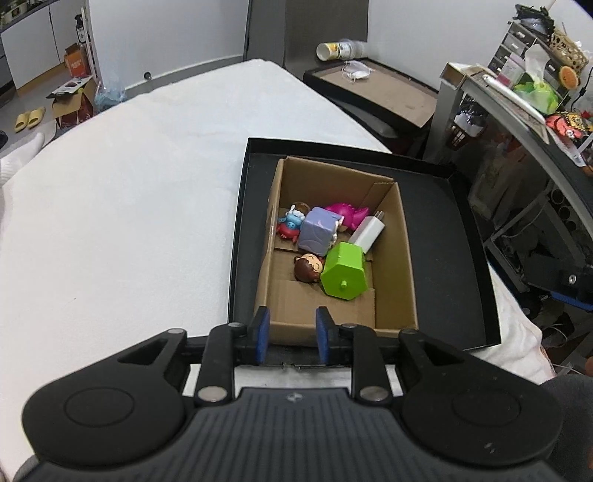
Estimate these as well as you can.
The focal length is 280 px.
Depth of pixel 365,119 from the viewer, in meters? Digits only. 0.577
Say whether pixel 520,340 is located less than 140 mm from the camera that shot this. no
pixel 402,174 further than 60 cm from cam no
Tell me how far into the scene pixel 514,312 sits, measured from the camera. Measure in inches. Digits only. 14.2
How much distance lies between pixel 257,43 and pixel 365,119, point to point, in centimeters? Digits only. 114.8
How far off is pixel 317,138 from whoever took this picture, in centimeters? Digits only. 48.0
